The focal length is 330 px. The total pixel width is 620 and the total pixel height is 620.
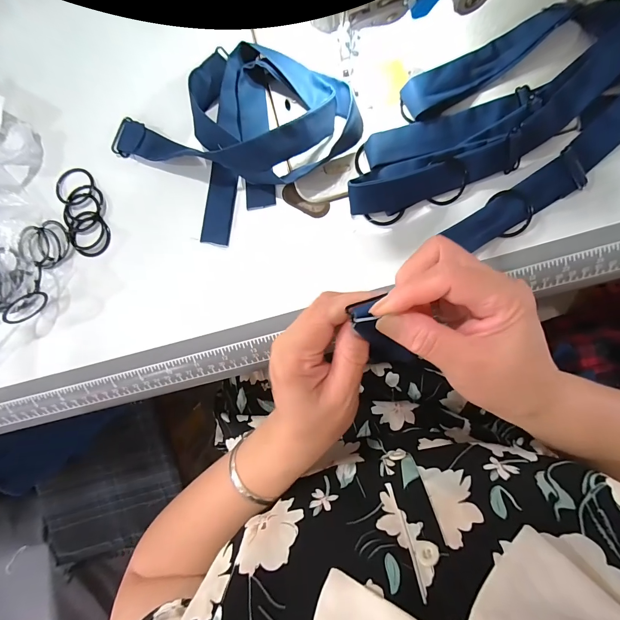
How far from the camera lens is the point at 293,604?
17.6 centimetres

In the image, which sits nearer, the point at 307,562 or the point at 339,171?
the point at 307,562

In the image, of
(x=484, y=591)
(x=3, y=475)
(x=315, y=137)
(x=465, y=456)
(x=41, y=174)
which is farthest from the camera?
(x=3, y=475)

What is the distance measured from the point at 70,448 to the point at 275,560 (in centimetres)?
54.0

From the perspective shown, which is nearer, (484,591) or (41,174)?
(484,591)

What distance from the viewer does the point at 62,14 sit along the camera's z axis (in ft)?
1.05

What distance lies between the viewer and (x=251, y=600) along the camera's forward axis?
17.6 cm

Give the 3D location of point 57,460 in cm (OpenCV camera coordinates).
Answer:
(-42.4, 25.2, 54.7)

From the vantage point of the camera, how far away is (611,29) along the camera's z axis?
0.23 meters

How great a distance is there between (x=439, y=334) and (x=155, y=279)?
0.23m

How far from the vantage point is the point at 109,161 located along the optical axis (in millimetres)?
284

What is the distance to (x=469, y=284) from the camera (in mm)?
160

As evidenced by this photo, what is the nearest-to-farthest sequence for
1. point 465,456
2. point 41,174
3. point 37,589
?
point 465,456, point 41,174, point 37,589

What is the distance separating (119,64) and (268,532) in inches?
16.77

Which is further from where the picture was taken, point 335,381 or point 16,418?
point 16,418

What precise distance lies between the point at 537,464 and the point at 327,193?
244mm

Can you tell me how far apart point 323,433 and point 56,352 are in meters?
0.25

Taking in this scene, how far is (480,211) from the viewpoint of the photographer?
24.7 cm

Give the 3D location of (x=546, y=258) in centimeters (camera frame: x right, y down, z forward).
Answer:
(18.0, -3.9, 24.7)

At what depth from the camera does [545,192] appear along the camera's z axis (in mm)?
242

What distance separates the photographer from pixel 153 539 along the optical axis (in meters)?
0.28

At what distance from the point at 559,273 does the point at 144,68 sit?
0.41m

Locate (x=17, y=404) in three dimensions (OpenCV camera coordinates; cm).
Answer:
(-26.1, 8.4, 29.0)
